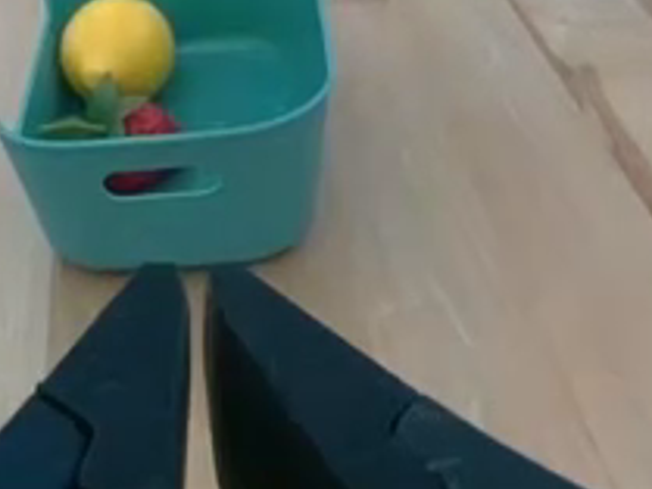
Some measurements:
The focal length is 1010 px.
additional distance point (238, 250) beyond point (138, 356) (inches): 9.1
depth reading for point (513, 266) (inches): 12.6
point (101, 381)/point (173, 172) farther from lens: point (173, 172)
